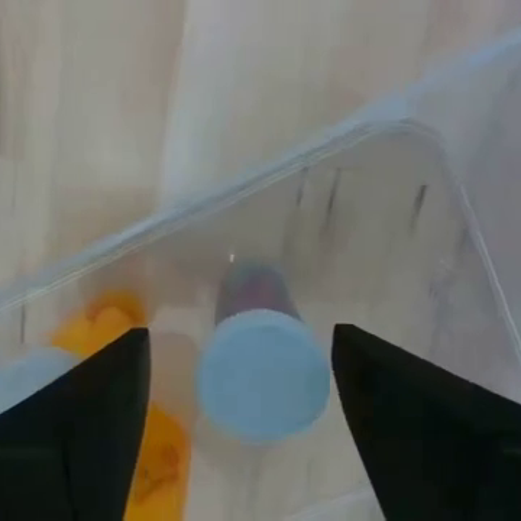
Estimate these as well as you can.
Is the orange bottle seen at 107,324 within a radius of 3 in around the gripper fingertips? Yes.
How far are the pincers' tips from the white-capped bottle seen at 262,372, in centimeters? About 2.5 cm.
